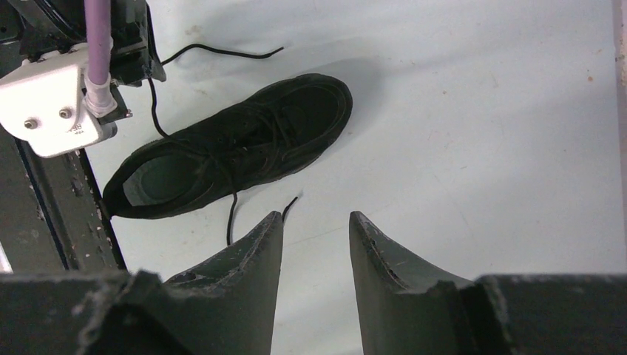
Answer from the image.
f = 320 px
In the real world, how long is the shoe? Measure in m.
0.261
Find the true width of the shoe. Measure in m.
0.082
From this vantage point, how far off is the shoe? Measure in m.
0.318
